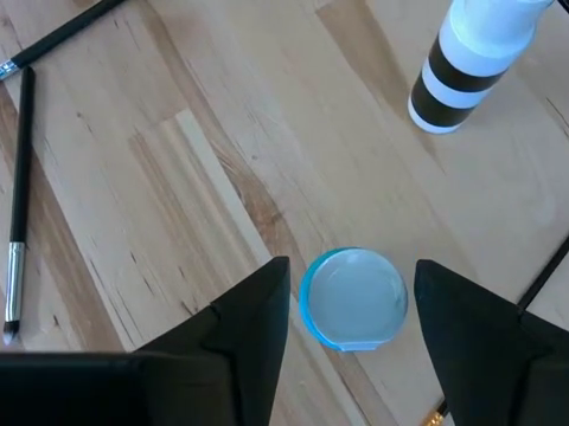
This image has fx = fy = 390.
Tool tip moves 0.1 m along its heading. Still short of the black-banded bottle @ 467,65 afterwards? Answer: no
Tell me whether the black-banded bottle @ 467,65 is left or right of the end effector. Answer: right
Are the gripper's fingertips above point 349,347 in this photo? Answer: yes
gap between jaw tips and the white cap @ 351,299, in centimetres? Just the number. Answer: 1.1
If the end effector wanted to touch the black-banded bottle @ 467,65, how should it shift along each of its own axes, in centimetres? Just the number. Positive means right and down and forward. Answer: [4.9, -6.0, 6.8]
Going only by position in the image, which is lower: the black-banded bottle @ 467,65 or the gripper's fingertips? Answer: the gripper's fingertips
